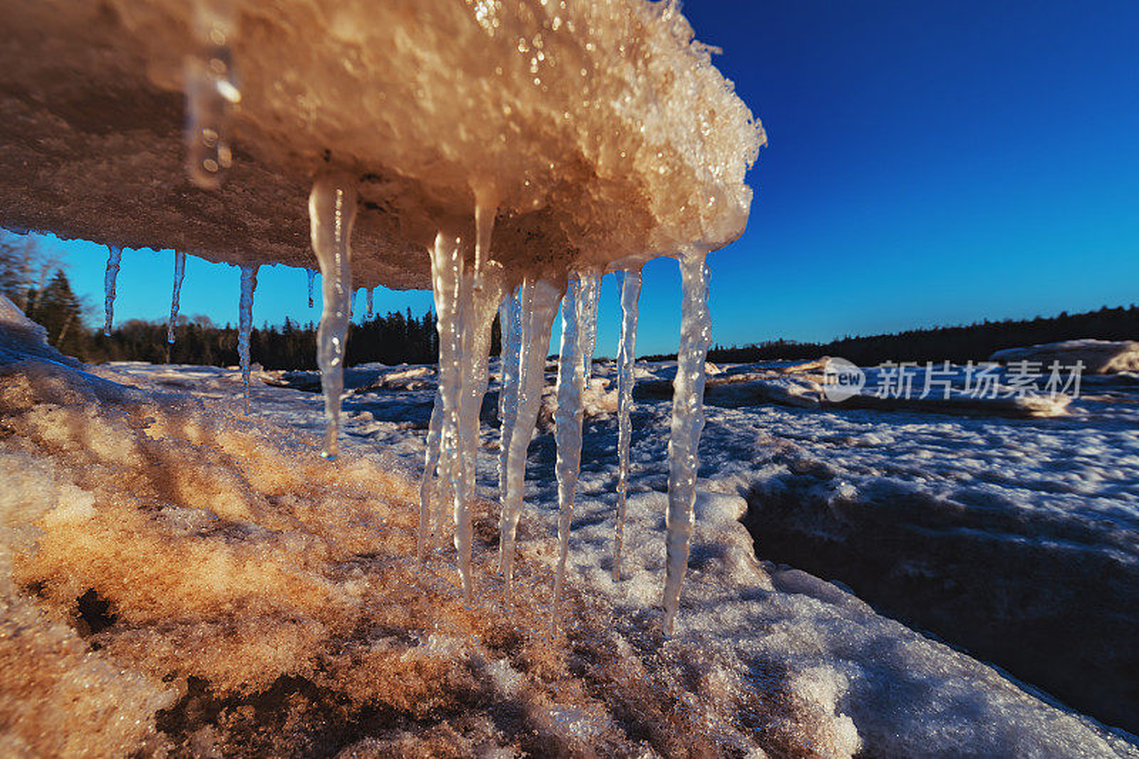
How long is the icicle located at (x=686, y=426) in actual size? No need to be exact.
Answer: 0.22m
